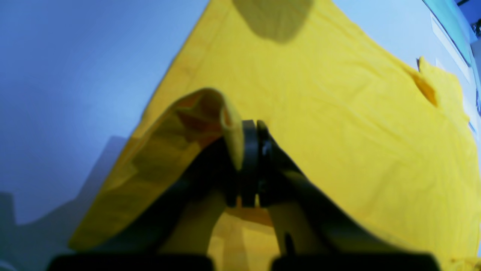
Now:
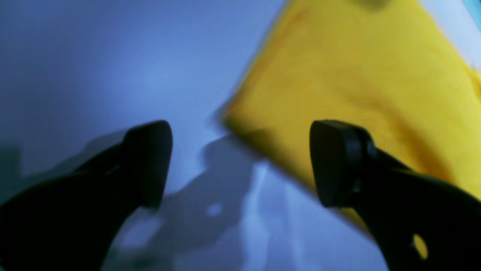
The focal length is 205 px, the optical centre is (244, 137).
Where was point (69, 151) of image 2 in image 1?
out of view
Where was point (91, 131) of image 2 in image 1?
out of view
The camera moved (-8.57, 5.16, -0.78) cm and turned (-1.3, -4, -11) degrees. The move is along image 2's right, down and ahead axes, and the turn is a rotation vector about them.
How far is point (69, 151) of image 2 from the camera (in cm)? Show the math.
Same point in image 1: out of view, so can't triangulate
Depth: about 12.1 cm
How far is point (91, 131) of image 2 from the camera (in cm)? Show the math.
Same point in image 1: out of view, so can't triangulate
Depth: about 12.7 cm
